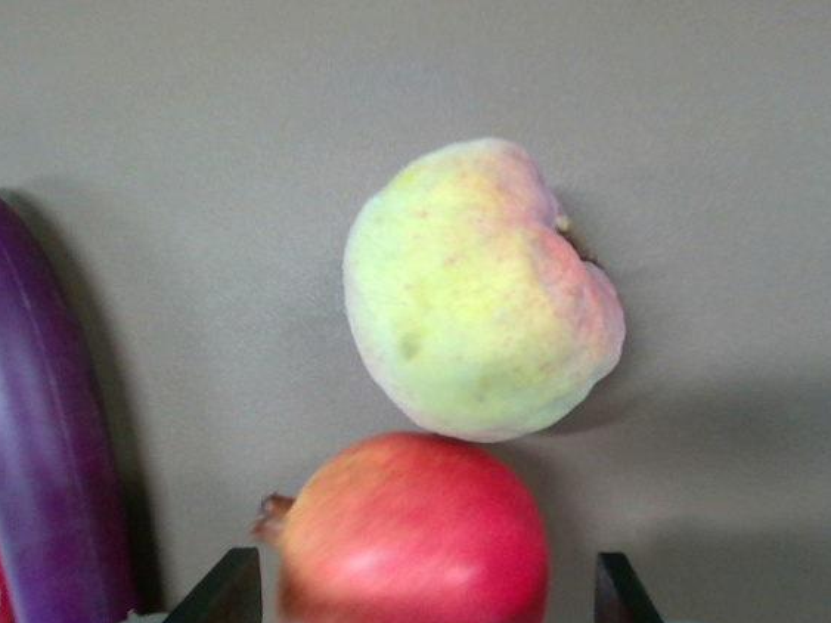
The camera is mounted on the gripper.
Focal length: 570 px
> Is the pomegranate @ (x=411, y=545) past the 15 mm mark from the gripper's fingertips when measured in a straight line? Reply YES or NO.
YES
> To avoid the peach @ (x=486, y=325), does the gripper need to move down or up in the image?
down
> Should the robot shift its gripper right or left to close the space between the gripper and the peach?
right
